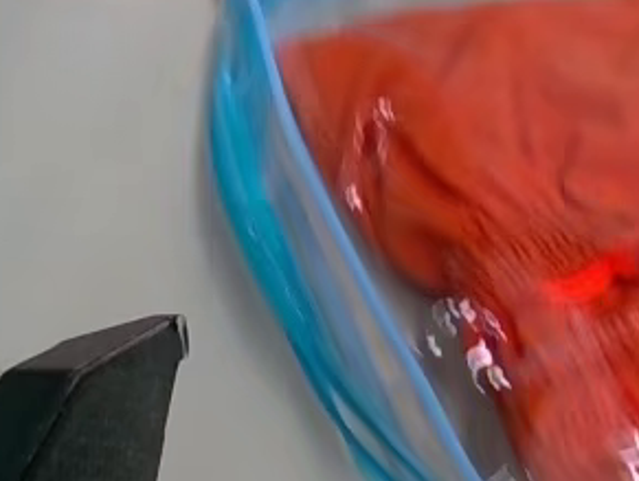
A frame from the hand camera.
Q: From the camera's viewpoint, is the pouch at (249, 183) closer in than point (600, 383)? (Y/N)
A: N
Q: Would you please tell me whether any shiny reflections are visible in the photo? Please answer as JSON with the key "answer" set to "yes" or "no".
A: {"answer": "yes"}
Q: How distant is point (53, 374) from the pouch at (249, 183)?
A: 0.172 m
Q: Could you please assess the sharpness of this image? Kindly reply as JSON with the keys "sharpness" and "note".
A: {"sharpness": "blurry", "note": "The image looks soft, with visible blur and little fine detail."}
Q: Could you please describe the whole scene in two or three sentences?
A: A clear plastic bag with a blue edge lies on a plain, pale grey surface, with soft, wrinkled red-orange material inside it. A dark, angular gripper finger reaches in from the lower left corner.
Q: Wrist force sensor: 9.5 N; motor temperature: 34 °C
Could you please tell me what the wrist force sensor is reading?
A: It reads 9.5 N.
